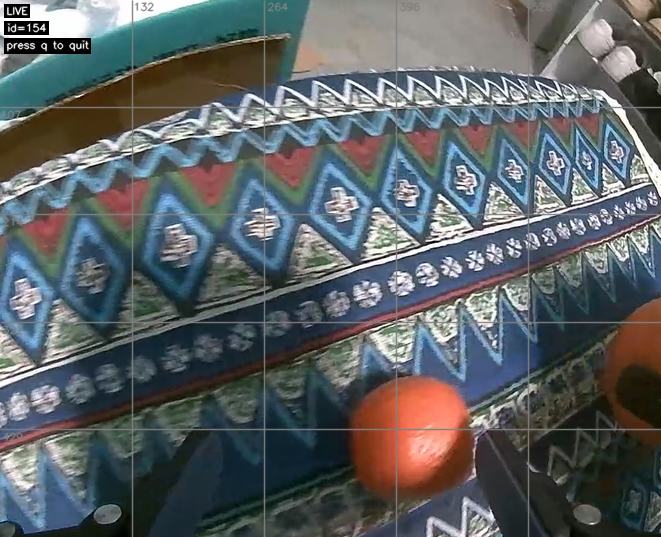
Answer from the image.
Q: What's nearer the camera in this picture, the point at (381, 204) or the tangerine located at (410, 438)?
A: The tangerine located at (410, 438)
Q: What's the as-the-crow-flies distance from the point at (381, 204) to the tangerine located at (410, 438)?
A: 0.106 m
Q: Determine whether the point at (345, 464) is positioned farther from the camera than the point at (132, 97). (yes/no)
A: No
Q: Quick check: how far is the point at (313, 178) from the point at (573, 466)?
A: 0.188 m
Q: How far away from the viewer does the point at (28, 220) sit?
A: 0.129 m
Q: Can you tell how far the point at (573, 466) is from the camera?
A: 0.155 m
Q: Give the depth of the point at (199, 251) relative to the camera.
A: 0.151 m
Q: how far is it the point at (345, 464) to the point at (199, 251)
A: 0.101 m
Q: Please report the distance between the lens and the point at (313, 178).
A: 0.174 m
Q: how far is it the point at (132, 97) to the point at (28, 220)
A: 0.208 m
